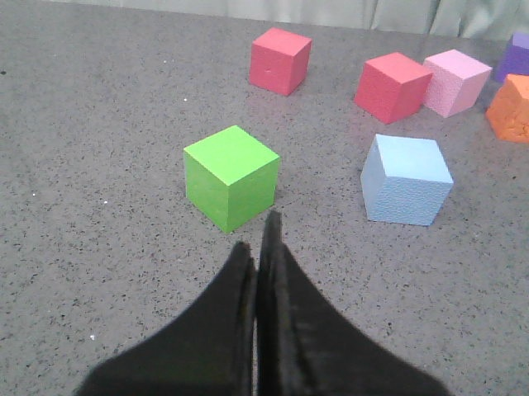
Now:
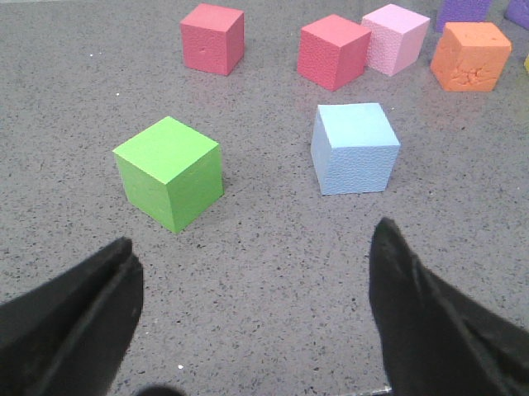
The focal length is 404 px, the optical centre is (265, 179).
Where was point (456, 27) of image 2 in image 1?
[518, 80]
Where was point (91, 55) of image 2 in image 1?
[164, 61]
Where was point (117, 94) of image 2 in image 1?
[185, 99]
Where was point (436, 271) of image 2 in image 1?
[474, 311]
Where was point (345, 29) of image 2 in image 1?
[408, 67]
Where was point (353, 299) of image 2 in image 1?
[389, 324]
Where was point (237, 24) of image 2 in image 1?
[304, 50]
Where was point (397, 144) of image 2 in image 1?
[451, 182]
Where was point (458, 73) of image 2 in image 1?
[514, 123]
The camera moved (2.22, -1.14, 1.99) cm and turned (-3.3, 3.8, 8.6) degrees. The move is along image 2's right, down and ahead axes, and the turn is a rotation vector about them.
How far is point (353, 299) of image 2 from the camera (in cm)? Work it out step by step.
Same point in image 1: (389, 324)
Lens distortion: small
With the camera's turn undone = (389, 324) rotated by (3.3, -3.8, -8.6) degrees = (376, 279)
Parallax in x = 376 - 353 = 23 px
Pixels from centre = 376 - 265 = 111 px
Depth = (focal length · move right - pixels from centre · move ahead) / parallax = (404 · 2.22 - 111 · 1.99) / 23 = (896.88 - 220.89) / 23 = 675.99 / 23 = 29.4 cm
